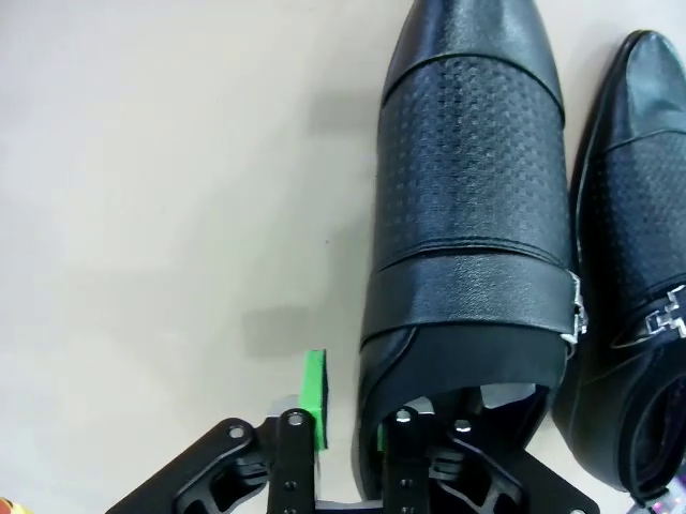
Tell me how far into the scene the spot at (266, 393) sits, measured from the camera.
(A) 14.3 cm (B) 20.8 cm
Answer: B
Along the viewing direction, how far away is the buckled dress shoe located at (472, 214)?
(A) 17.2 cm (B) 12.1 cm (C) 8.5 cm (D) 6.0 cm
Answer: B
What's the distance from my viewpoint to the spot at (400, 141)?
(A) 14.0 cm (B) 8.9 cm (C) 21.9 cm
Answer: A
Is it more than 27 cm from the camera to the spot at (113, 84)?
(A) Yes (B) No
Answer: B
